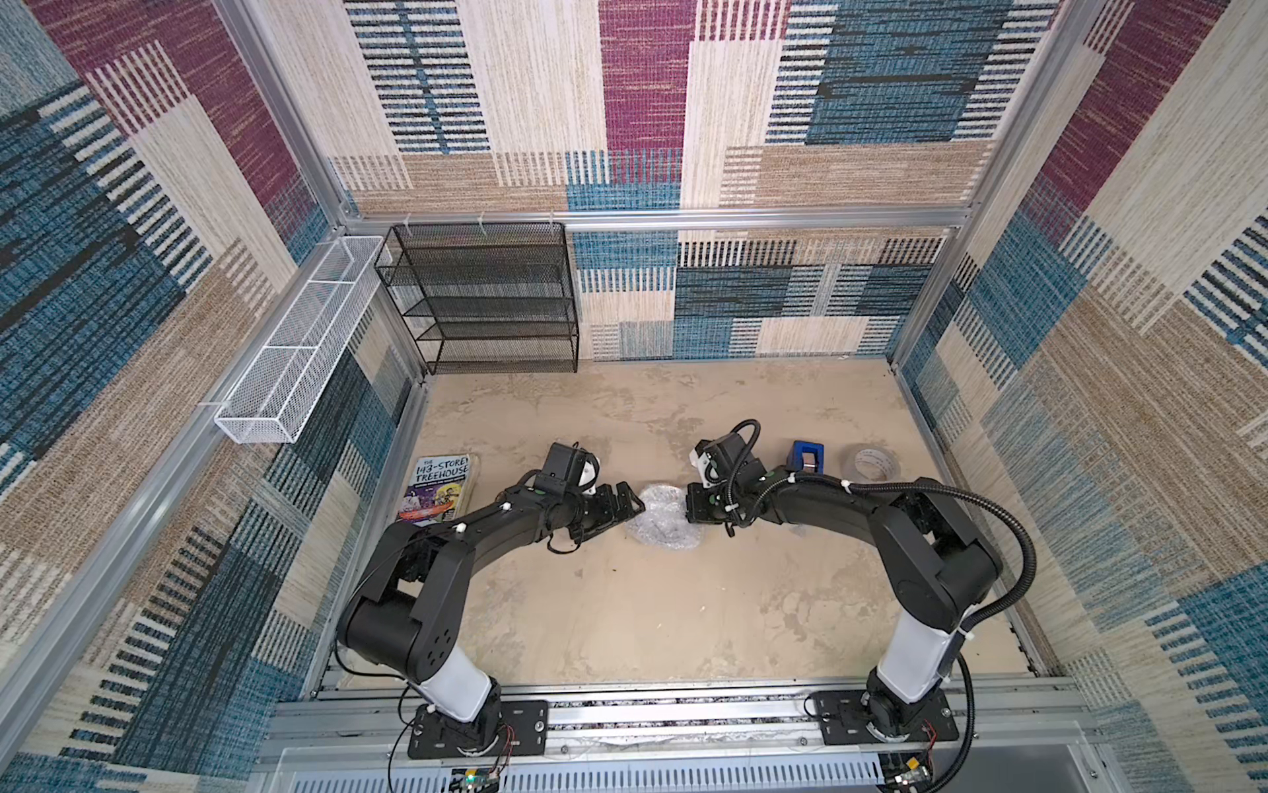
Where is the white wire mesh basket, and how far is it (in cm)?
(281, 388), 72.9 cm
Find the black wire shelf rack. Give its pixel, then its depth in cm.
(470, 297), 112.1 cm
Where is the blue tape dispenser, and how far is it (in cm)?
(797, 449), 99.9 cm
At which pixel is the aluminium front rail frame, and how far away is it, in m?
(592, 743), 0.739 m
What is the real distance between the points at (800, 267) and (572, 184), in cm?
50.7
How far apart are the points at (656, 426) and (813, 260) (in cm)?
48.8
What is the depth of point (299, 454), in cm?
83.6
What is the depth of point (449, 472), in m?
1.007
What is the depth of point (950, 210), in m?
0.961
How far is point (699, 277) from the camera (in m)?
1.097
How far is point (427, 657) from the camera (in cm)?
45.5
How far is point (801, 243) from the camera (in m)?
1.039
